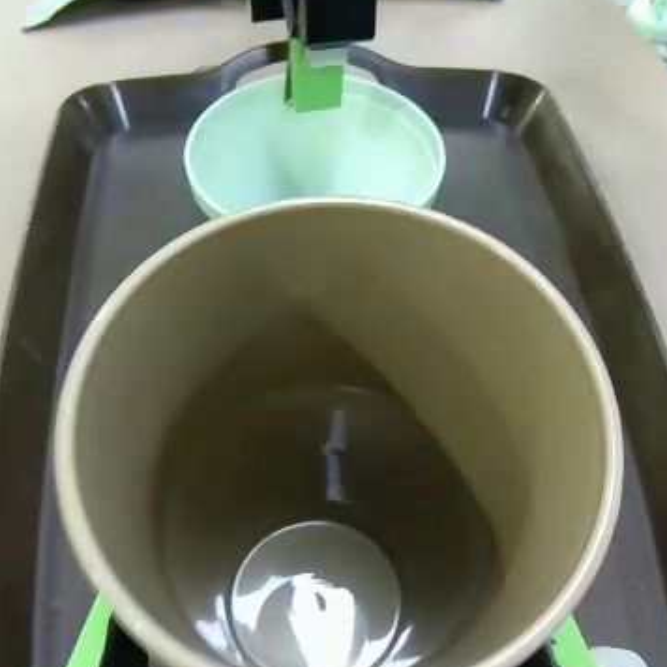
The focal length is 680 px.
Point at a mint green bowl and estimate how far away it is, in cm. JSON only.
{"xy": [255, 154], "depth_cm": 31.8}
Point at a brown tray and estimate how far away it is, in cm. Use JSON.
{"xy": [115, 201], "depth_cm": 34.5}
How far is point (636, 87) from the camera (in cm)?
41.6
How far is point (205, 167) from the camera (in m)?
0.292
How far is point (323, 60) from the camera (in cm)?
25.2
